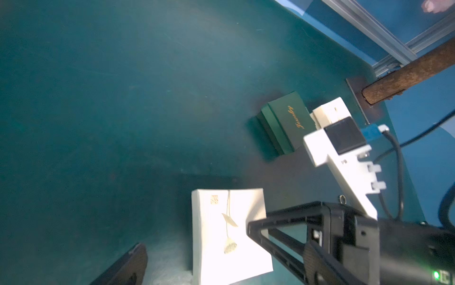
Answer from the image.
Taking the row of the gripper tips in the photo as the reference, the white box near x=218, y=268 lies below it.
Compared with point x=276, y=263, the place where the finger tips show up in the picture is higher.
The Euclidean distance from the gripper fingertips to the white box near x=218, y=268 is 85 mm.
